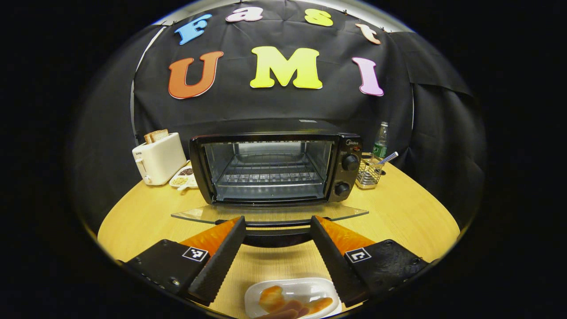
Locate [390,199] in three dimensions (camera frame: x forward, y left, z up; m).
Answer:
(0.306, -0.314, -0.121)

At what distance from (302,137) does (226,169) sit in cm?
23.6

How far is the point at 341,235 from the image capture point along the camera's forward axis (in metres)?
0.10

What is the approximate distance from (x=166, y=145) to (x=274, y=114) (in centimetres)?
46.4

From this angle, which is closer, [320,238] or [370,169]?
[320,238]

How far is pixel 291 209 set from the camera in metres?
0.31

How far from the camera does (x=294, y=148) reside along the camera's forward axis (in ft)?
1.64

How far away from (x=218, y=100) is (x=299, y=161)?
0.47 m

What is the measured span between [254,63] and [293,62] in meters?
0.18

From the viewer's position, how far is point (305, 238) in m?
0.13

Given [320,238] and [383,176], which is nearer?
[320,238]

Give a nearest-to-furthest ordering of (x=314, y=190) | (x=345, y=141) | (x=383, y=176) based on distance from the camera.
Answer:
(x=345, y=141)
(x=314, y=190)
(x=383, y=176)

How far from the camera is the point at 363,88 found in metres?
0.54

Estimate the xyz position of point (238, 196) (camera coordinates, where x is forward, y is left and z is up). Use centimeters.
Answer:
(30.4, 9.8, -9.0)

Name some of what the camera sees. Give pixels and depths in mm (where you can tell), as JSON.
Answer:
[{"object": "small dish", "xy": [184, 176], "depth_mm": 407}, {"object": "glass door", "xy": [269, 214]}, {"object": "food", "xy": [292, 301]}, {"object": "electric oven", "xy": [274, 165], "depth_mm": 423}, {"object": "white toaster", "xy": [159, 157], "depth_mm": 330}, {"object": "white plate", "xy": [255, 295]}]

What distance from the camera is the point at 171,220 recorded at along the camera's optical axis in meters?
0.24

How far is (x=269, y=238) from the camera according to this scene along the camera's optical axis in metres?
0.13

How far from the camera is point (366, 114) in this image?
60.7 cm
